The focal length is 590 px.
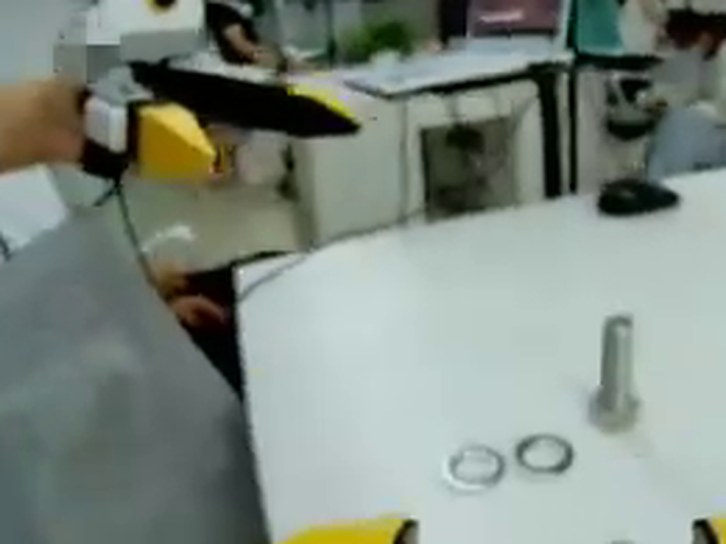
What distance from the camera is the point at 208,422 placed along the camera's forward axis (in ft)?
1.256

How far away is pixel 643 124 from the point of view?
2431 mm

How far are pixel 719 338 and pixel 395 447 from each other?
24.9cm

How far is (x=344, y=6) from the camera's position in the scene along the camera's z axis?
482.9cm

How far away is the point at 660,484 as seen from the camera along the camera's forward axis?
267mm

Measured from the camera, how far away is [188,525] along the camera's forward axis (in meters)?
0.287

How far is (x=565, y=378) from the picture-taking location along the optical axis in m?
0.373

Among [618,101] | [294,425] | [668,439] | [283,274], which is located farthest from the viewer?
[618,101]

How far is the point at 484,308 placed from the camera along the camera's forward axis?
48.8cm

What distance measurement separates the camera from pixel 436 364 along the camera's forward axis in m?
0.421

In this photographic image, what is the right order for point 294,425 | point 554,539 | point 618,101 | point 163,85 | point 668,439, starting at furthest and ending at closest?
point 618,101 > point 294,425 > point 163,85 > point 668,439 > point 554,539

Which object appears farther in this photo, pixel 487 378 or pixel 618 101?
pixel 618 101

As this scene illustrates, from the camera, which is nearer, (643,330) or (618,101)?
(643,330)

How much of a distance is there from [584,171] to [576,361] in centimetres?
234.7

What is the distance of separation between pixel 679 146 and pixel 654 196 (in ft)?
4.844

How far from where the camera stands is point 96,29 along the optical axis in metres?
0.295

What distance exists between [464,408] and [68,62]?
0.328 m

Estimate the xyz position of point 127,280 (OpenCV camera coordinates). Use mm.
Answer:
(-170, 6, 398)

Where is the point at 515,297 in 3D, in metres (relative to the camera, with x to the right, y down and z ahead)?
(0.130, 0.022, 0.495)

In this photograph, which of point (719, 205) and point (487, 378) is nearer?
point (487, 378)

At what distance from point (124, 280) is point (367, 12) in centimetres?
491.5

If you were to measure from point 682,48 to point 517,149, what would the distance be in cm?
81.7

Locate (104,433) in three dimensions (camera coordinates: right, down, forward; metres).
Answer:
(-0.144, 0.084, 0.290)
